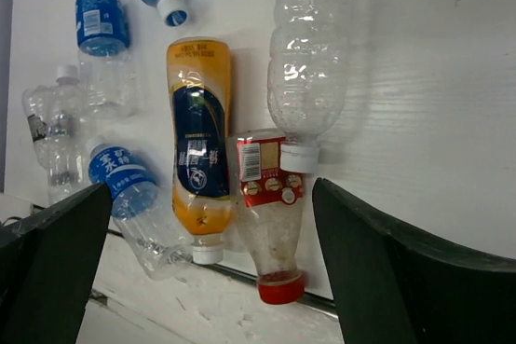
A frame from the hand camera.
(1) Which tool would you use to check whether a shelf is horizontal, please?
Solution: A spirit level
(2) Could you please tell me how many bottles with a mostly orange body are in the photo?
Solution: There is one bottle with a mostly orange body.
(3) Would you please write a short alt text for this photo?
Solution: Several plastic bottles lie on a pale surface, seen between the dark fingers of a gripper.
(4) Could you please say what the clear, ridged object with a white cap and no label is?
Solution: An empty plastic bottle
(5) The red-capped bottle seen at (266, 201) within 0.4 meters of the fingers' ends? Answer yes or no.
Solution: Yes.
